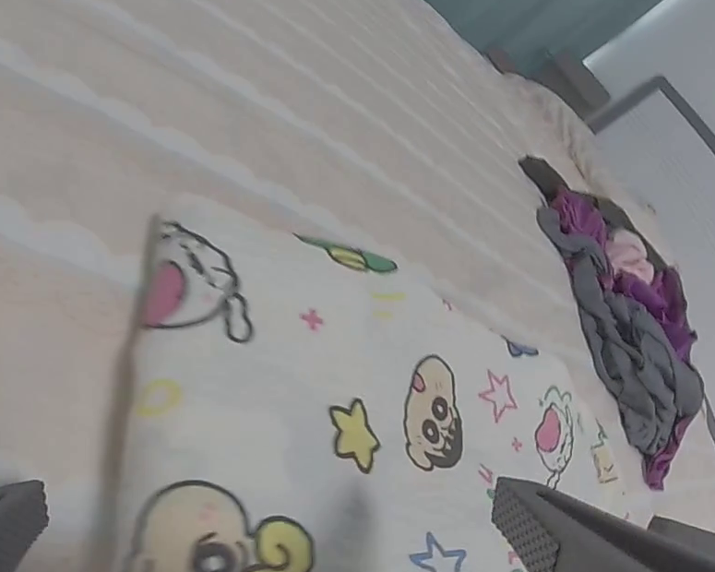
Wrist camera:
farther item, the surface at (293, 195) vs the surface at (109, 495) - the surface at (293, 195)
farther item, the surface at (390, 289) vs the surface at (334, 208) - the surface at (334, 208)
farther item, the surface at (228, 199) vs the surface at (344, 566) - the surface at (228, 199)
Distance (the surface at (390, 289), the surface at (228, 199)) - 0.084 m
depth of the surface at (496, 461) - 0.193 m
range the surface at (334, 208) to the surface at (293, 195) - 0.031 m
